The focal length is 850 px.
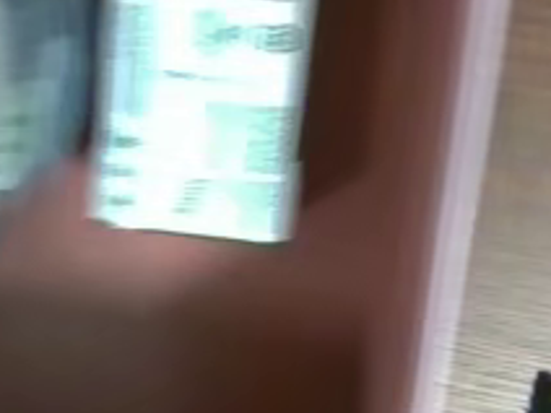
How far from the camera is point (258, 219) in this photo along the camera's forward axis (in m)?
0.24

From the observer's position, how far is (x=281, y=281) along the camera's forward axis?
0.28m

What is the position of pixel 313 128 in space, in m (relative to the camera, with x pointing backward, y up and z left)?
(-0.260, 0.024, -0.011)

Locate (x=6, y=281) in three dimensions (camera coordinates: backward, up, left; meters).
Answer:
(-0.274, -0.024, 0.088)

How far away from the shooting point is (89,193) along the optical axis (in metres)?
0.27

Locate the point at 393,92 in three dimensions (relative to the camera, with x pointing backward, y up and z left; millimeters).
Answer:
(-256, 35, -35)

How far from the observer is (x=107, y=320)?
280 millimetres

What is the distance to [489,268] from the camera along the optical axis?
0.28m

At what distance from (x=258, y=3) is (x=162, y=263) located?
95 millimetres

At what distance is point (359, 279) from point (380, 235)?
0.053 ft

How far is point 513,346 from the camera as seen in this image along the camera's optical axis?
0.929ft

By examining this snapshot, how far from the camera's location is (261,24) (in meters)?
0.22

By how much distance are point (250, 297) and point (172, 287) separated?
0.03 metres

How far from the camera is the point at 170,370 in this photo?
0.29m

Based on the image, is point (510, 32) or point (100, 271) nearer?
point (510, 32)

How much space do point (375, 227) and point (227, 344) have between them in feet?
0.20

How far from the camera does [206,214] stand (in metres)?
0.24
